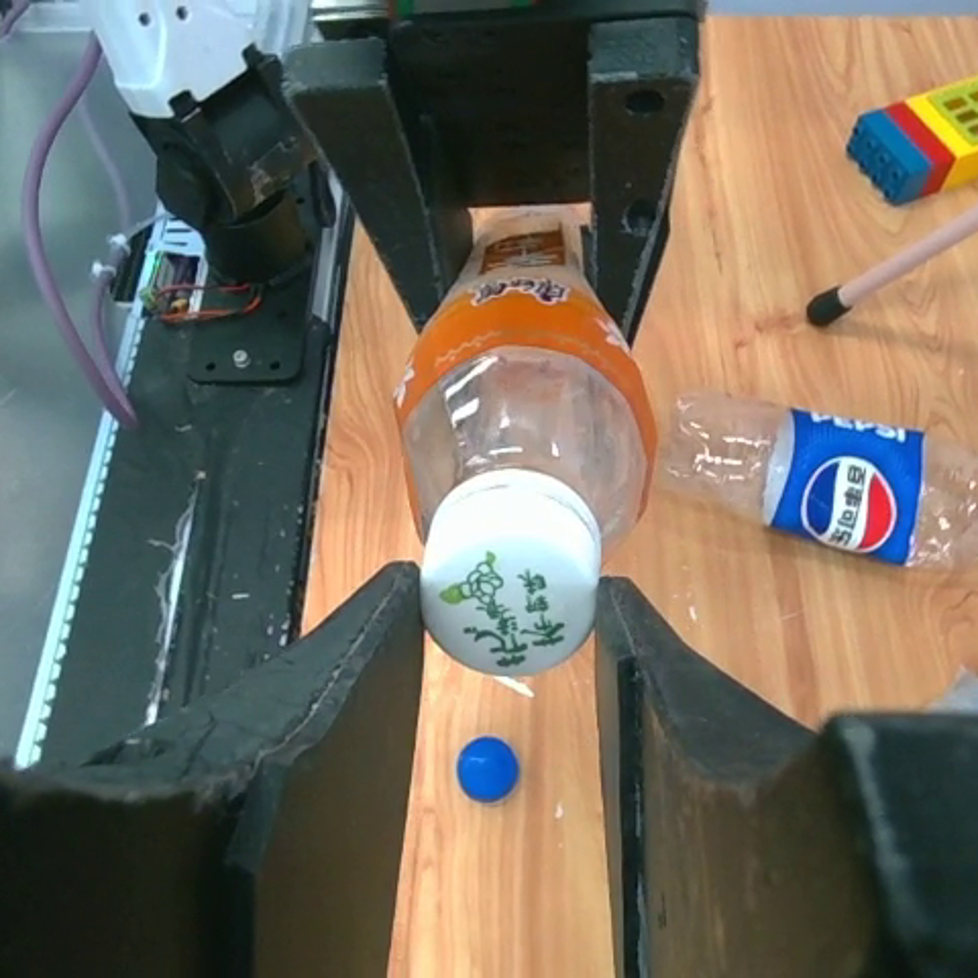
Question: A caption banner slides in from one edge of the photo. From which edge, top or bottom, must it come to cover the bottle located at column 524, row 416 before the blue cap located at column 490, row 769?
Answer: top

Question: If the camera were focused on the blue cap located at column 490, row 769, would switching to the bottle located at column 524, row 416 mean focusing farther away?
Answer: no

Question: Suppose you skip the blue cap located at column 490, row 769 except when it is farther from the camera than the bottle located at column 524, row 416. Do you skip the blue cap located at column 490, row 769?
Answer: no

